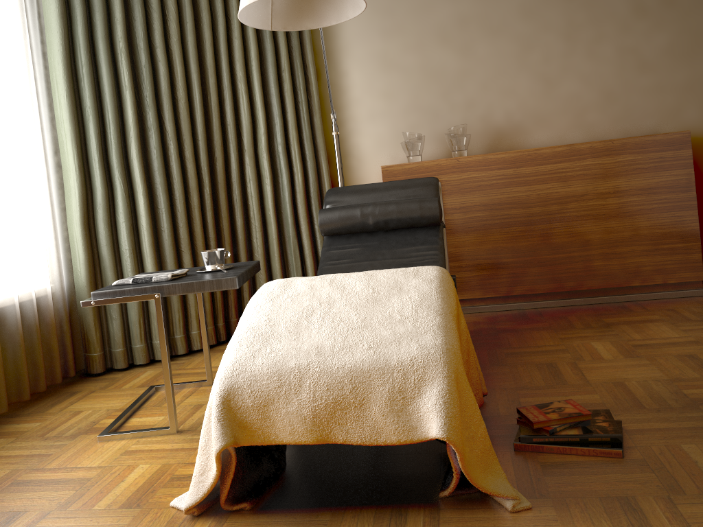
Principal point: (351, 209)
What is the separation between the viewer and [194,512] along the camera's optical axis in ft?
4.99

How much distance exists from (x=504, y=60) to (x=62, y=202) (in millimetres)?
2673

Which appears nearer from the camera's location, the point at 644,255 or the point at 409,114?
the point at 644,255

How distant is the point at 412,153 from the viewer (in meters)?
3.59

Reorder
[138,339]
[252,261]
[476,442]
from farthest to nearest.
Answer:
[138,339] > [252,261] > [476,442]

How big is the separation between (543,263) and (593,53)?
4.47ft

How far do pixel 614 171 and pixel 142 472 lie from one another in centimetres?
273

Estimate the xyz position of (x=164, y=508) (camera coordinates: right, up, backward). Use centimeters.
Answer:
(-49, -78, -158)

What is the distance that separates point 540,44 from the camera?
3761mm

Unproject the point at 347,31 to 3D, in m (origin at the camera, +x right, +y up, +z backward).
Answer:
(-0.03, 1.16, -3.95)

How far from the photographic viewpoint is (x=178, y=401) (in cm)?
245

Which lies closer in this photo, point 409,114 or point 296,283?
point 296,283

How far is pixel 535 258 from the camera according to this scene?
11.1ft

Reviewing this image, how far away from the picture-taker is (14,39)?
274 centimetres

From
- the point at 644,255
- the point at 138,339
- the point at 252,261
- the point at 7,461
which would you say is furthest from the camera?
the point at 644,255

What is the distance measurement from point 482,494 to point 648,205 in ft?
7.67

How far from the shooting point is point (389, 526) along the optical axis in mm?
1381

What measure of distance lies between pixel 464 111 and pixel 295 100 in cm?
107

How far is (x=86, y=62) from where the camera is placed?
9.74 feet

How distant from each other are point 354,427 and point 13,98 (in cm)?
225

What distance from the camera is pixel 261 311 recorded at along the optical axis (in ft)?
5.66

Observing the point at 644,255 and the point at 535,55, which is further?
the point at 535,55

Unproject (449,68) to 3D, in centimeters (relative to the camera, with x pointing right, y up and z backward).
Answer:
(62, 90, -386)
